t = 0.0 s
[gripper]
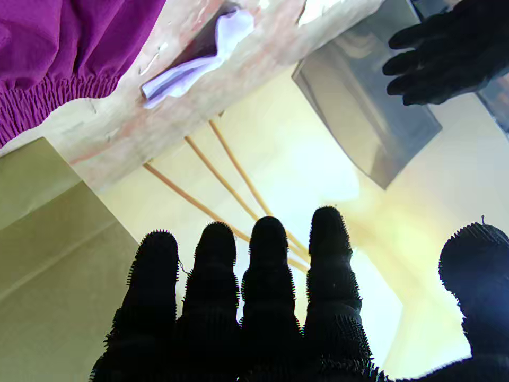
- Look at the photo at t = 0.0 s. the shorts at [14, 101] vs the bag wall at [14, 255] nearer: The shorts.
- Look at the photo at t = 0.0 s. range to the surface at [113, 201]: 539 millimetres.
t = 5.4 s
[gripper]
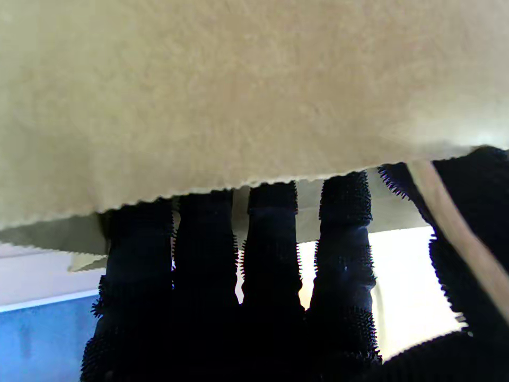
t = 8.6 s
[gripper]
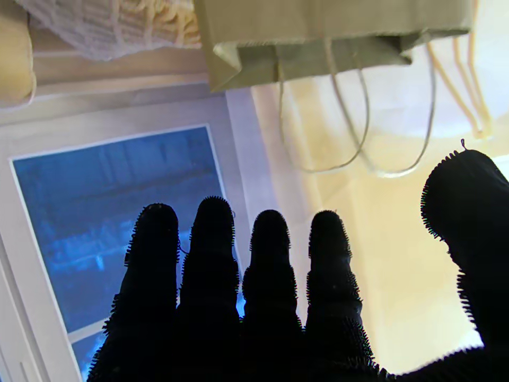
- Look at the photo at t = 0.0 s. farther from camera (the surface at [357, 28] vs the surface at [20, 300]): The surface at [357, 28].
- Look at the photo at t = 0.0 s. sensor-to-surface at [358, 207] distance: 691 millimetres.
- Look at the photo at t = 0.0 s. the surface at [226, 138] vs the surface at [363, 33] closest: The surface at [226, 138].
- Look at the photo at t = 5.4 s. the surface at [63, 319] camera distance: 216 millimetres.
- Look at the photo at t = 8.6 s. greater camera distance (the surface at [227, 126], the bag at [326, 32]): The surface at [227, 126].
